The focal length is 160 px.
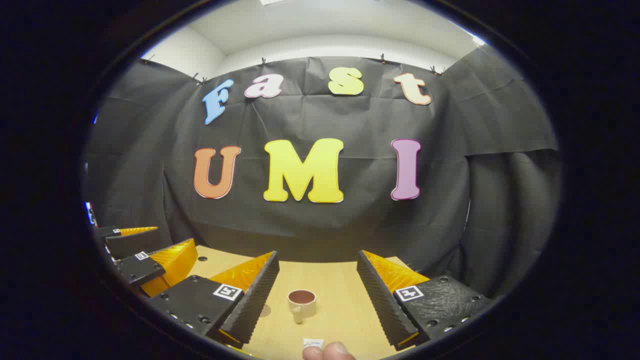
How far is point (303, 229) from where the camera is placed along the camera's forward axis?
2.241 feet

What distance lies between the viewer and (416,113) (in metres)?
0.674

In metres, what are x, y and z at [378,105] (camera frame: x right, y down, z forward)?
(0.298, -0.467, 0.706)

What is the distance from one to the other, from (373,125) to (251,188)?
0.663 meters

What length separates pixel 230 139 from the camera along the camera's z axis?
2.286 ft

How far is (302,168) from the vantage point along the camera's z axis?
0.683 metres

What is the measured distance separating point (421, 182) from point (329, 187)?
1.445ft

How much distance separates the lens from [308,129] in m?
0.694

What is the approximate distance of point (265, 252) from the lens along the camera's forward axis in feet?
2.276

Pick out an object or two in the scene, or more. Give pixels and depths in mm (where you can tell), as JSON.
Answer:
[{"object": "toothpaste", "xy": [314, 343]}, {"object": "beige cup", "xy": [302, 302]}, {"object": "wooden desktop", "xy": [339, 299], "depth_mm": 410}]

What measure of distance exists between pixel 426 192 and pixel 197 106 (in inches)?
57.31

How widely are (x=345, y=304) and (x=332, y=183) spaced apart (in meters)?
0.540

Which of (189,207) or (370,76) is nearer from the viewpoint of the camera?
(189,207)

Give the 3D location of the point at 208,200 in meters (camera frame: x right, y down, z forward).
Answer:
(-0.561, 0.090, 0.660)

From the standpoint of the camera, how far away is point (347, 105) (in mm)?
710

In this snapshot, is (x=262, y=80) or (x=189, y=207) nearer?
(x=189, y=207)

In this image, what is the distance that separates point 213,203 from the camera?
2.170 feet
